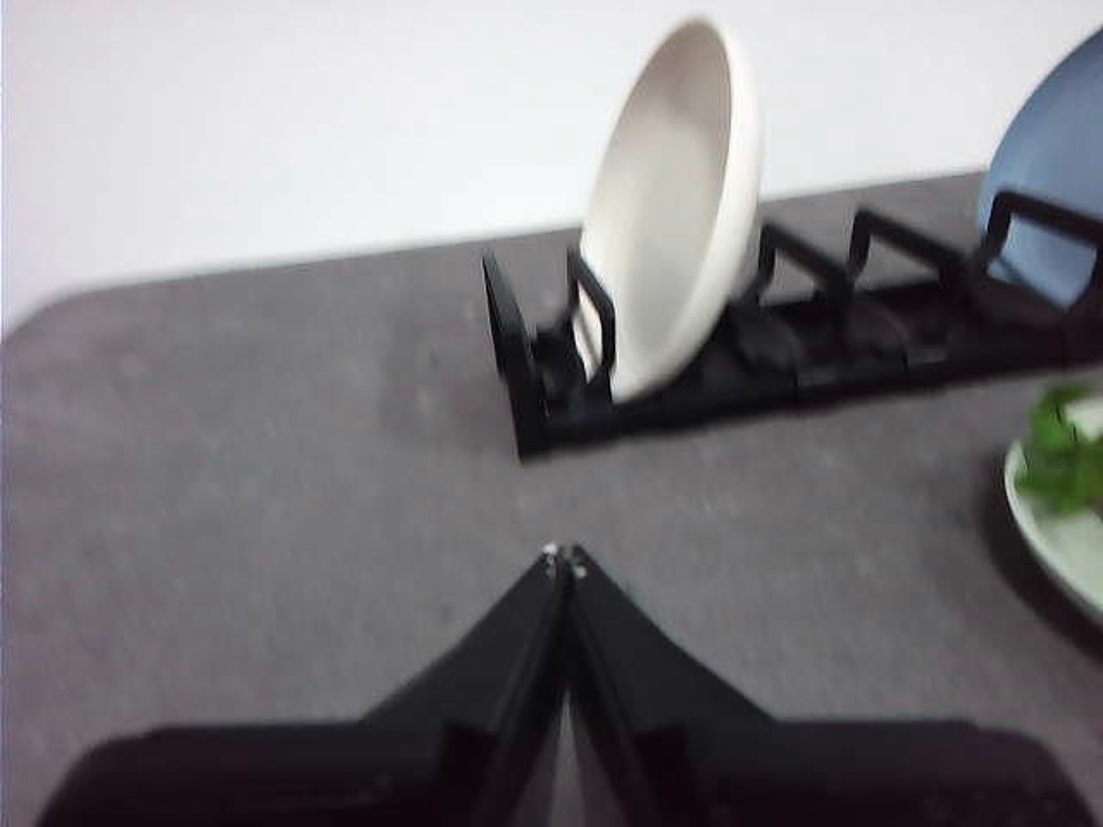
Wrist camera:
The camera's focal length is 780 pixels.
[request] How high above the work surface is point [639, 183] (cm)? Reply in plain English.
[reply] Its height is 10.2 centimeters.
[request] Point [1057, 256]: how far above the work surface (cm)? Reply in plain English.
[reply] It's 4.4 centimeters up.
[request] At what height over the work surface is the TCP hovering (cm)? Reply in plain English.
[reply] I'd estimate 13.1 centimeters.
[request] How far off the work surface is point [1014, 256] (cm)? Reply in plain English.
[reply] It's 4.0 centimeters up.
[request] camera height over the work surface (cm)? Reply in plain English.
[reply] It's 22.0 centimeters up.
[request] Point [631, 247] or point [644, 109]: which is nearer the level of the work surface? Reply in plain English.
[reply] Point [631, 247] is lower.
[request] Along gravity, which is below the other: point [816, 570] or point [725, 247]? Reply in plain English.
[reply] It's point [816, 570].
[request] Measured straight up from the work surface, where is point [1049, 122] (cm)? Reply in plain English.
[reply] Its height is 10.6 centimeters.
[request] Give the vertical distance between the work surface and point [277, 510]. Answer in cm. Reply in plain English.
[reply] It's 0.0 centimeters up.
